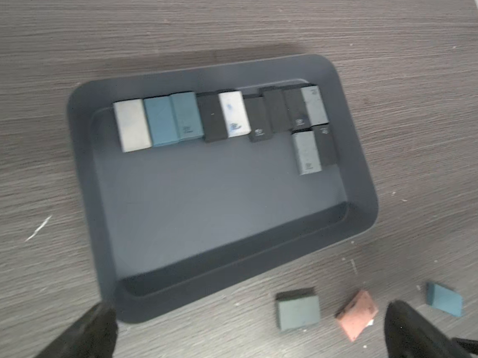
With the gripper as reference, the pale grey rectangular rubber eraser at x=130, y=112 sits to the left.
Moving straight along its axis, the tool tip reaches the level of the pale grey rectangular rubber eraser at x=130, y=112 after 0.193 metres.
